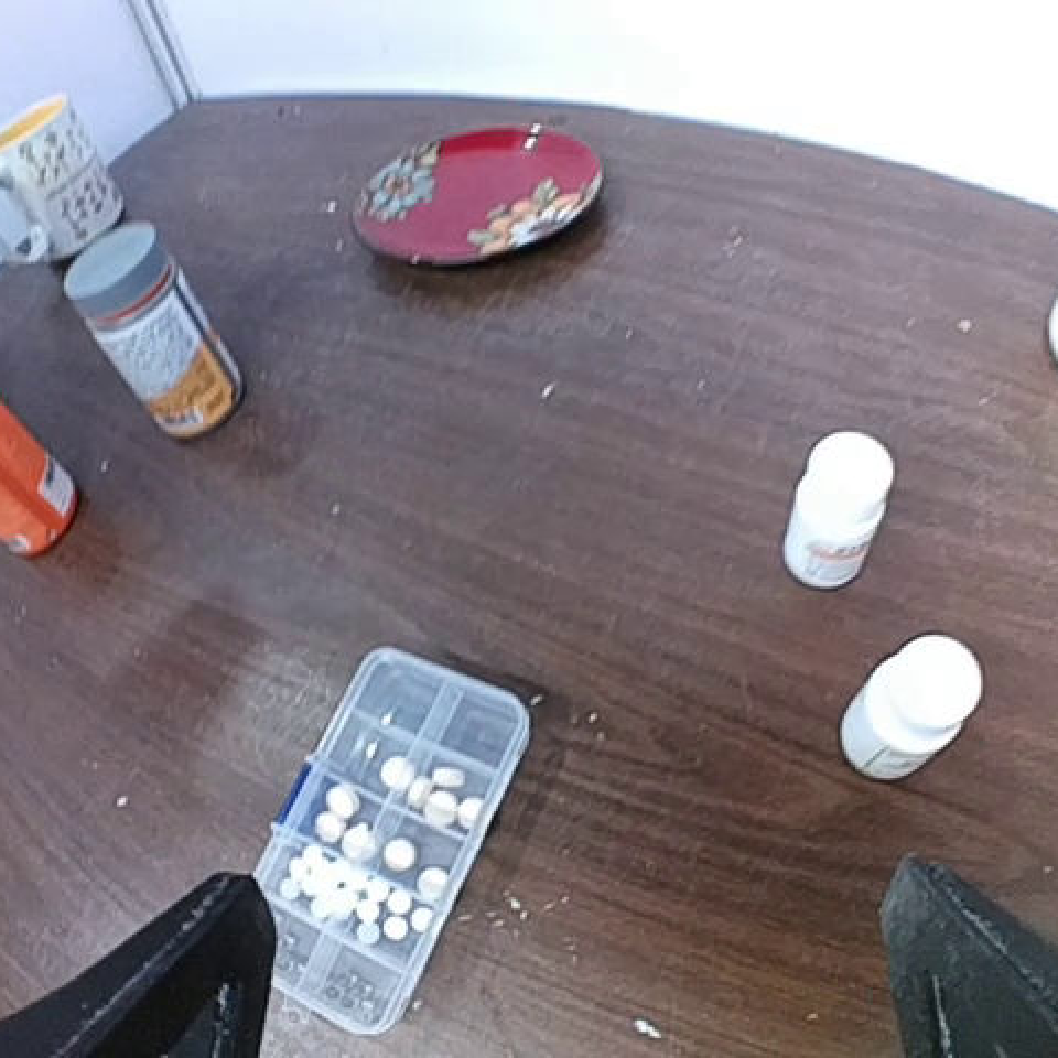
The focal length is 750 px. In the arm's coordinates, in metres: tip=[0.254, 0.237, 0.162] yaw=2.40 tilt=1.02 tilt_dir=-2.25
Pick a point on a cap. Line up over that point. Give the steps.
Cap: at (935, 673)
Where the gripper would land: (630, 954)
Error right in the picture: about 0.096 m
Error up in the picture: about 0.067 m
Picture right, in the arm's axes = (cos(yaw), sin(yaw)) = (cos(2.40), sin(2.40)) = (-0.737, 0.675)
Picture up, in the arm's axes = (-sin(yaw), cos(yaw)) = (-0.675, -0.737)
Move = error right * picture right + error up * picture up = 0.096 * (-0.737, 0.675) + 0.067 * (-0.675, -0.737) = (-0.116, 0.015) m
Goal = tip + move = (0.254, 0.237) + (-0.116, 0.015) = (0.138, 0.252) m
Distance to move = sqrt((-0.116)^2 + 0.015^2) = 0.117 m
Already lined up (within 0.02 m)? 0.117 >= 0.02, so no
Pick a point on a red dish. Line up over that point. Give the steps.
Red dish: at (474, 197)
Where the gripper would land: (630, 954)
Error right in the picture: about -0.072 m
Error up in the picture: about 0.416 m
Picture right, in the arm's axes = (cos(yaw), sin(yaw)) = (cos(2.40), sin(2.40)) = (-0.737, 0.675)
Picture up, in the arm's axes = (-sin(yaw), cos(yaw)) = (-0.675, -0.737)
Move = error right * picture right + error up * picture up = -0.072 * (-0.737, 0.675) + 0.416 * (-0.675, -0.737) = (-0.228, -0.355) m
Goal = tip + move = (0.254, 0.237) + (-0.228, -0.355) = (0.026, -0.118) m
Distance to move = sqrt((-0.228)^2 + (-0.355)^2) = 0.422 m
Already lined up (within 0.02 m)? 0.422 >= 0.02, so no
